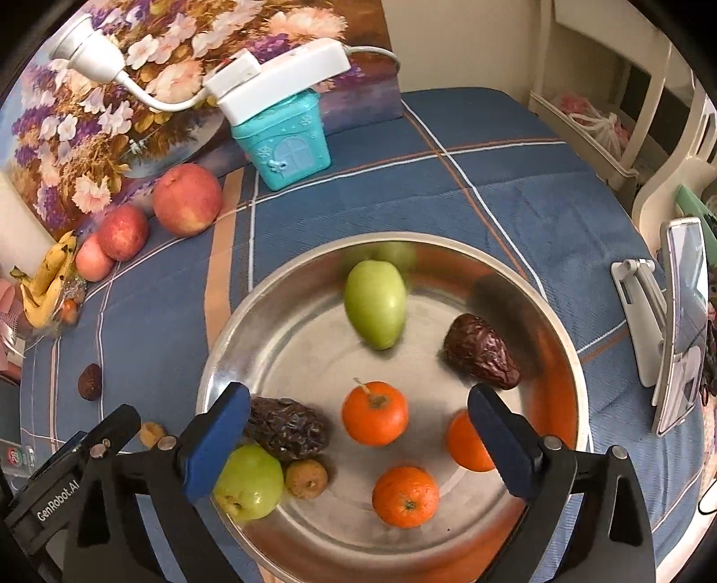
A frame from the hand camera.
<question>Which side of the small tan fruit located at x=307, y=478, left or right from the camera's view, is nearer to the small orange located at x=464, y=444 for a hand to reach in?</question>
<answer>right</answer>
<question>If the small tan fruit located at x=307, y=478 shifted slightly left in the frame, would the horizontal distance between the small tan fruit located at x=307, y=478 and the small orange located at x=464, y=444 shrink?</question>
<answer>no</answer>
